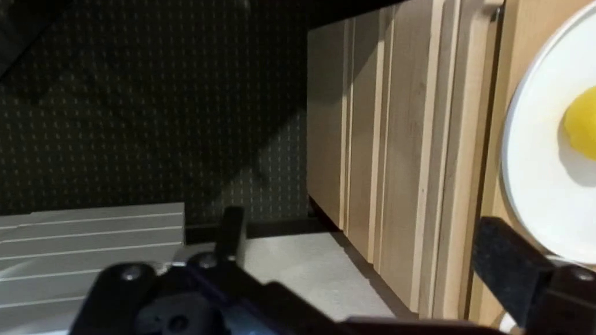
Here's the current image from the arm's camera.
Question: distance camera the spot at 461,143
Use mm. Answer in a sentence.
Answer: The distance from the camera to the spot at 461,143 comes out to 423 millimetres.

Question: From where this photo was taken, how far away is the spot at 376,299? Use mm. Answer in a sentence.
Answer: The camera sees the spot at 376,299 at a depth of 814 millimetres.

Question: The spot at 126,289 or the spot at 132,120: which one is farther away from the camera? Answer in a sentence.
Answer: Of the spot at 126,289 and the spot at 132,120, the more distant from the viewpoint is the spot at 132,120.

